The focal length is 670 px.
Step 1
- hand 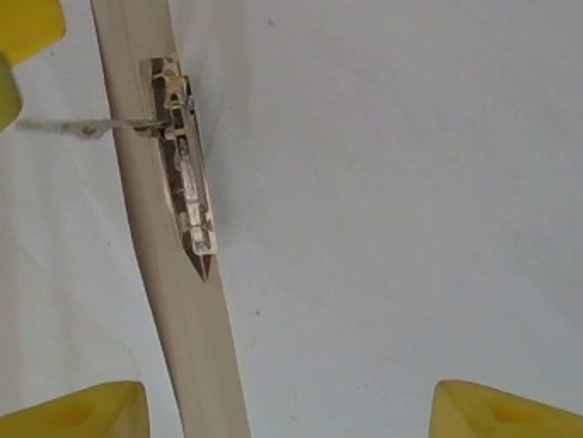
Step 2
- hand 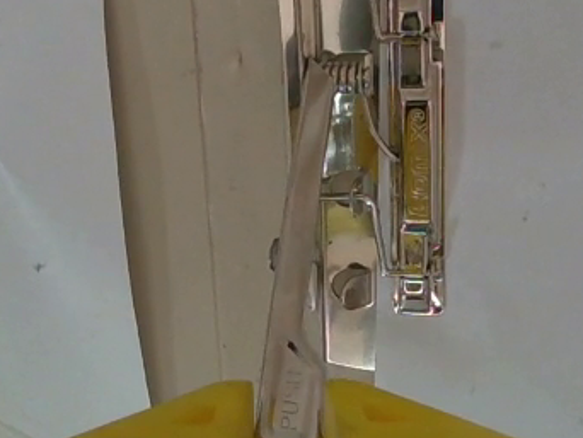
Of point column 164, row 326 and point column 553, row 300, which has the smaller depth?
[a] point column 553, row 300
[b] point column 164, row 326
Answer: a
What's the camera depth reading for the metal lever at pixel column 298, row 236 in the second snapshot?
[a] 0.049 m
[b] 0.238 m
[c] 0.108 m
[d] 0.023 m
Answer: c
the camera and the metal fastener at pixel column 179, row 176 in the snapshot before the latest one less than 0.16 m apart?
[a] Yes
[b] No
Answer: b
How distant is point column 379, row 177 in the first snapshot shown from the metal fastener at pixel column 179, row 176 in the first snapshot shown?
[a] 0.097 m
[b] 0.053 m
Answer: a
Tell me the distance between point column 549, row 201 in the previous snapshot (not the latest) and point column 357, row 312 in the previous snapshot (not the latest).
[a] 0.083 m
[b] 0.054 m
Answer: a
